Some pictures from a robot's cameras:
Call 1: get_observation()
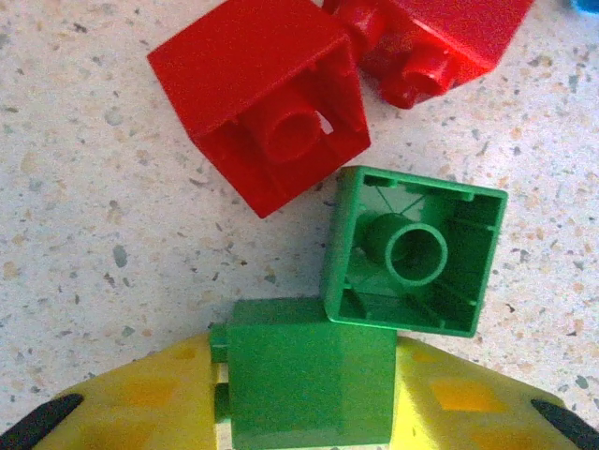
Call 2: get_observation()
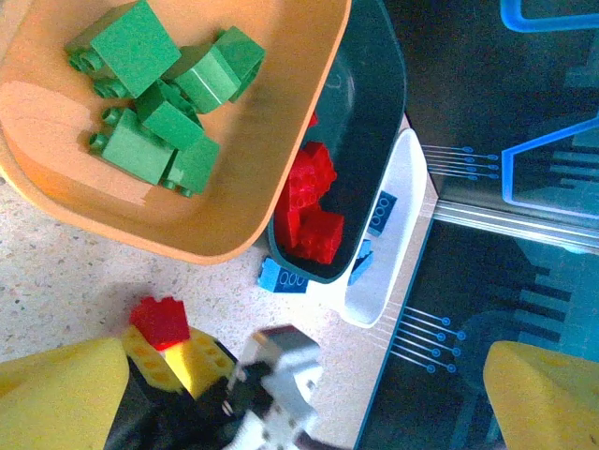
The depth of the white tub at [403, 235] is 53.0 cm.
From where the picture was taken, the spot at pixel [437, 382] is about 79.3 cm away.
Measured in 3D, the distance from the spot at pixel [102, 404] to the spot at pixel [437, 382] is 84.6 cm.
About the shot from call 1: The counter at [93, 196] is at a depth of 8.8 cm.
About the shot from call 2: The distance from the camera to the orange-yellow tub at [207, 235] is 23.9 cm.
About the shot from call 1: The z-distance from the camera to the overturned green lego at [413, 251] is 8.6 cm.
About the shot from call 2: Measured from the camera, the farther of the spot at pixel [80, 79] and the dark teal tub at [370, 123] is the dark teal tub at [370, 123].
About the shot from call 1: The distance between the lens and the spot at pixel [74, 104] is 8.5 cm.
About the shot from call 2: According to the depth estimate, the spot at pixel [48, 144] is 18.7 cm from the camera.
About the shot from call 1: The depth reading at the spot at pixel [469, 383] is 6.7 cm.
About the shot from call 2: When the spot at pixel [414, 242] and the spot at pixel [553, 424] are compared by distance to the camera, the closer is the spot at pixel [553, 424].
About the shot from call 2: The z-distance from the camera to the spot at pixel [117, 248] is 23.7 cm.
